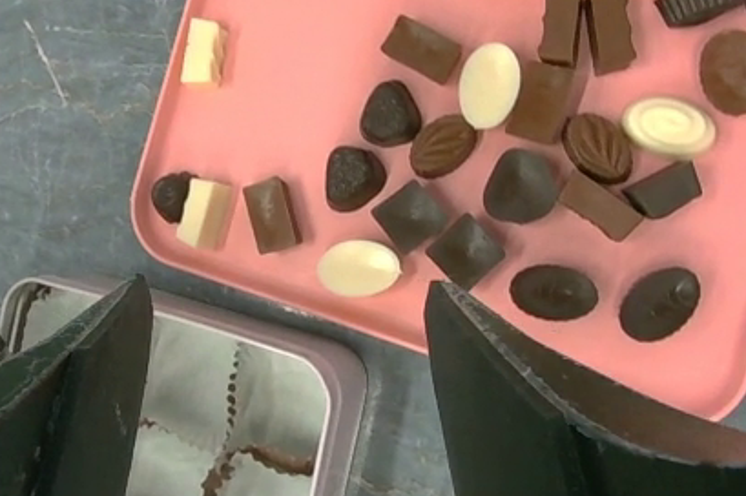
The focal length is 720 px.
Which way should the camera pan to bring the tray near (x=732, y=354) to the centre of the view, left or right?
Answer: right
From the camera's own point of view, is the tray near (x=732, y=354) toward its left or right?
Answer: right
